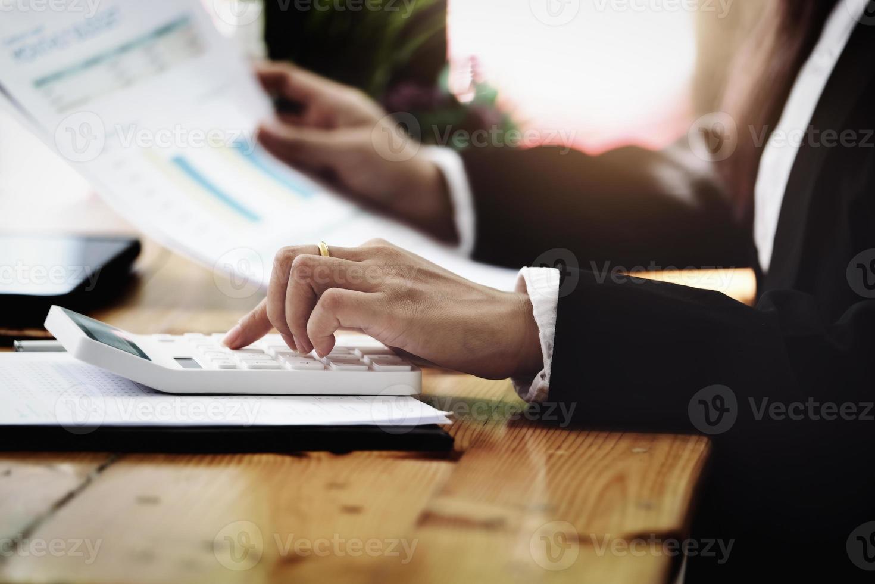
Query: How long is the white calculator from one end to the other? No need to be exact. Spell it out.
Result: seventeen centimetres
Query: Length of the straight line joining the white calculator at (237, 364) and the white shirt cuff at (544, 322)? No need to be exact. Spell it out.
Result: fourteen centimetres
